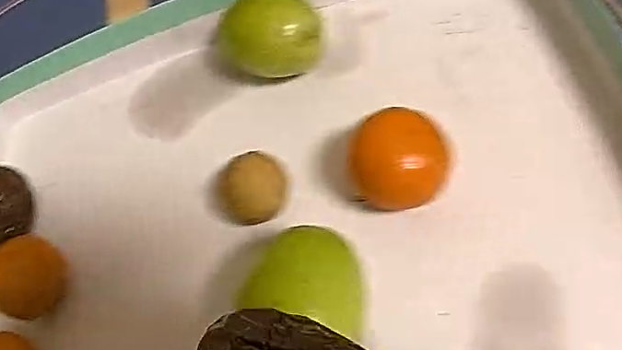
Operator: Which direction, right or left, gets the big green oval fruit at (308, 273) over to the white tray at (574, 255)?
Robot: right
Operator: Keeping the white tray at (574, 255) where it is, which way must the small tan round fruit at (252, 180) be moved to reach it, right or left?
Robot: right
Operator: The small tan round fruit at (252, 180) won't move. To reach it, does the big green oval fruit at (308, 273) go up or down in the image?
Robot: up
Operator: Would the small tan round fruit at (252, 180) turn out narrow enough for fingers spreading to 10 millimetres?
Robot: nope
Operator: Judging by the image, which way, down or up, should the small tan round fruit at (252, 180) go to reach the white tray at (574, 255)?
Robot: down
